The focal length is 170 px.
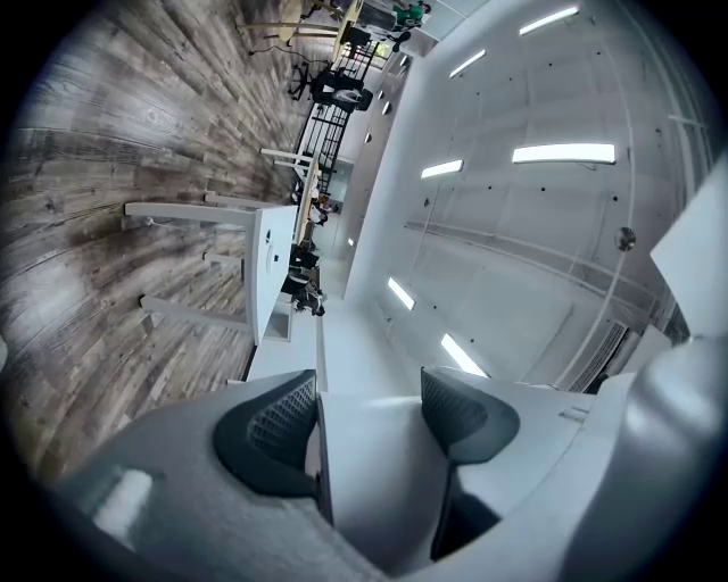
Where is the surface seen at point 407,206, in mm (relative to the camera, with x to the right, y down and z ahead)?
(1161, -2230, 4334)

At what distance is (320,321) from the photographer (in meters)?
4.157

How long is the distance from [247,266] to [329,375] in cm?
283.4

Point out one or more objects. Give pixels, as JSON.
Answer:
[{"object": "kettle", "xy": [370, 443]}]

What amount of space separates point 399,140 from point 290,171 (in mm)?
2805

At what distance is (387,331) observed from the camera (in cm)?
412.7

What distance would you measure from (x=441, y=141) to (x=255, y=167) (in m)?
4.676

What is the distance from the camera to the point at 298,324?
150.78 inches

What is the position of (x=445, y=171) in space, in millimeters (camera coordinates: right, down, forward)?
(1327, -1942, 2364)

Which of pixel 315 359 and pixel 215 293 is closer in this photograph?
pixel 215 293

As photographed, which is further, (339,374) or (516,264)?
(339,374)

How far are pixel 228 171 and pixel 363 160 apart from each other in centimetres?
543.7

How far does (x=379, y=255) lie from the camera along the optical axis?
4.744 m

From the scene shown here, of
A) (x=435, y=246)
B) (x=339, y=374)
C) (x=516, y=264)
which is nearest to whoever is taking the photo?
(x=516, y=264)

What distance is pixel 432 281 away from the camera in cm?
330.5

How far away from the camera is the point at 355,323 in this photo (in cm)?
434.3

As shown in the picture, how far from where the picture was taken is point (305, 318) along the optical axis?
4084mm

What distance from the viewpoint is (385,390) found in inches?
111.42
